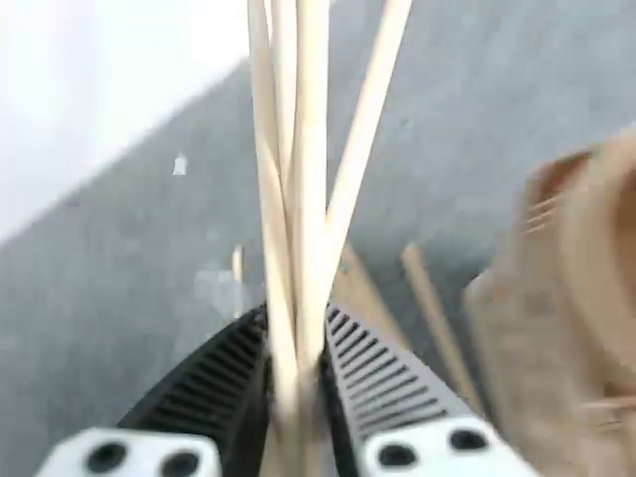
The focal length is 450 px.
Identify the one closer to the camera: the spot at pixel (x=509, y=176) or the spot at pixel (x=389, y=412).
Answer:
The spot at pixel (x=389, y=412), I think.
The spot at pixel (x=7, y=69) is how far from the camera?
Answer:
I'd say 11.0 in.
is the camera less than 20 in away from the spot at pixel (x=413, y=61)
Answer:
yes
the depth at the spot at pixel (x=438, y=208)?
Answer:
I'd say 11.8 in.
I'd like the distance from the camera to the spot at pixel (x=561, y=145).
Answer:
I'd say 11.5 in.
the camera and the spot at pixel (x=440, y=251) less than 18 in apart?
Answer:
yes
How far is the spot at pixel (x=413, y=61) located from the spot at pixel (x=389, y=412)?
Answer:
Around 12.0 in.
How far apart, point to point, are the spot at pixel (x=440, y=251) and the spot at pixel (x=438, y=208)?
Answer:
My estimate is 1.2 in.
